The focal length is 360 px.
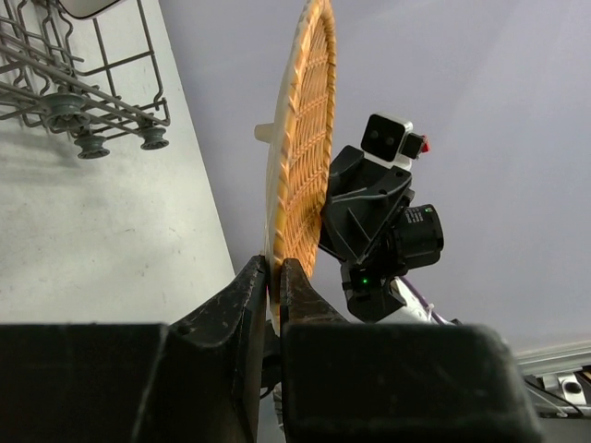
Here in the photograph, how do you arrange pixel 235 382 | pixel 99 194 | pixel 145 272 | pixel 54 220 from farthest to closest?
pixel 145 272, pixel 99 194, pixel 54 220, pixel 235 382

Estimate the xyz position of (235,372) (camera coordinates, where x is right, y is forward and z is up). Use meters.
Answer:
(-0.009, 0.061, -0.025)

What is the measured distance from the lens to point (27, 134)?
319 millimetres

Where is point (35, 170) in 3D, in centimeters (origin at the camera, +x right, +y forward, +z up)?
(-22.5, 31.9, 4.9)

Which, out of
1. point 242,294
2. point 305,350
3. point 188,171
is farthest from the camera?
point 188,171

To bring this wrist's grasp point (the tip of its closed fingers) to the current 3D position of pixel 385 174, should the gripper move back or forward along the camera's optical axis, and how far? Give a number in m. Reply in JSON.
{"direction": "forward", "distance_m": 0.186}

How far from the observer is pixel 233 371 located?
0.198ft

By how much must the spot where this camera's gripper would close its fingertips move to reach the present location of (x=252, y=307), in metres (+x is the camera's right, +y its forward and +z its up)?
(-0.004, -0.057, -0.004)

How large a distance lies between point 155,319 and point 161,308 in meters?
0.021

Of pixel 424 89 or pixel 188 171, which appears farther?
pixel 424 89

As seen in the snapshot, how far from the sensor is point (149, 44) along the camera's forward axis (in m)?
0.404

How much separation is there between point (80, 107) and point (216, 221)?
50.0 cm

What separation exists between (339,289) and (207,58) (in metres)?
0.593

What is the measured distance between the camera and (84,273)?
34.8 cm

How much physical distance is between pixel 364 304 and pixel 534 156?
22.28 inches

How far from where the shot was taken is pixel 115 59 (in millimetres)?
508

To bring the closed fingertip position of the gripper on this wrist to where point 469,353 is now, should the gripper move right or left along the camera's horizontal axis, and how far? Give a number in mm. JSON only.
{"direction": "right", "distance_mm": 22}

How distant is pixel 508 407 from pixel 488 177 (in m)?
0.837

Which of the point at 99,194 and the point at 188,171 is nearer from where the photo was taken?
the point at 99,194

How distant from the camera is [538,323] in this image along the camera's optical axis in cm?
78.5

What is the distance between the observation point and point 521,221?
0.760 m

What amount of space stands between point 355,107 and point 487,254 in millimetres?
424

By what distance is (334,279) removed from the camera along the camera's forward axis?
0.832m

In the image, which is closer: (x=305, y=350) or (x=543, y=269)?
(x=305, y=350)

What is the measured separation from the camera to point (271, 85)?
0.783 metres

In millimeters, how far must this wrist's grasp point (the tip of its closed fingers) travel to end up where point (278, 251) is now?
19

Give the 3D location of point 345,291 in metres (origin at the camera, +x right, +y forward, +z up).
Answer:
(0.072, 0.458, -0.084)
